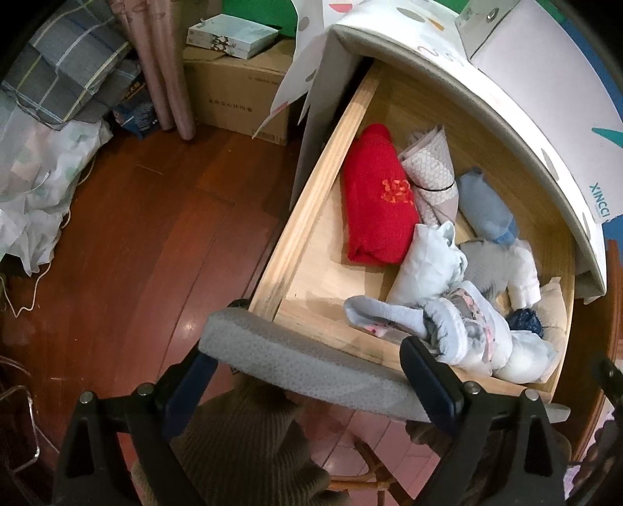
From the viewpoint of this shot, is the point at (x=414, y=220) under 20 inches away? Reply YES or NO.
YES

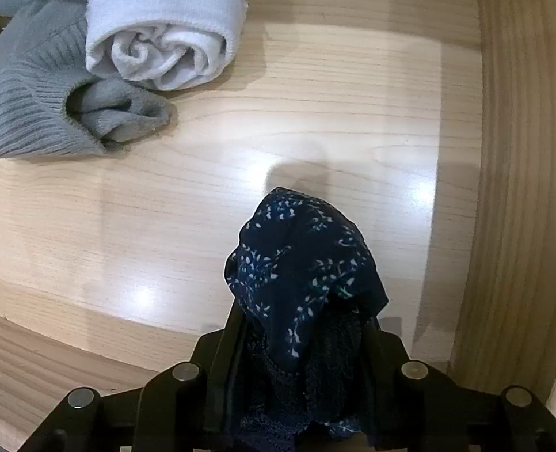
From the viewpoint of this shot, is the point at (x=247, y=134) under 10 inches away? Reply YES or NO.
YES

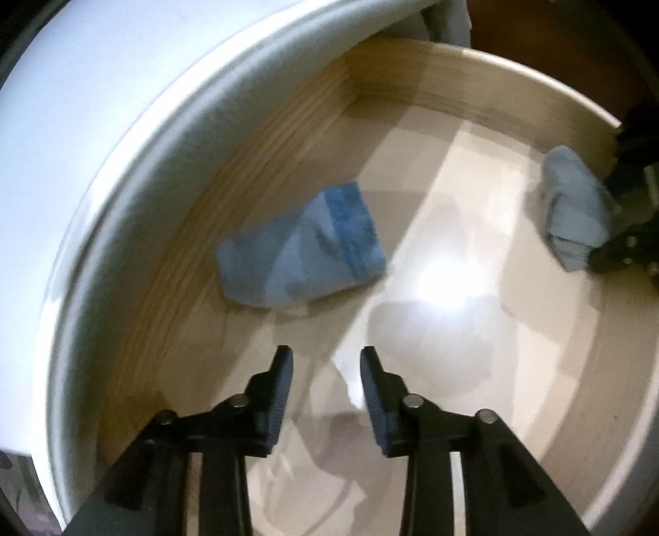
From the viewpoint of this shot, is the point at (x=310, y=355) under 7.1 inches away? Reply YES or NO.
YES

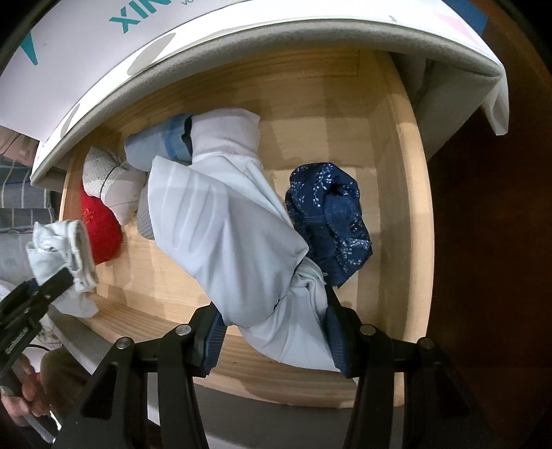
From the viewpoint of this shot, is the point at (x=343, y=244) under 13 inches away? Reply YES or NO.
YES

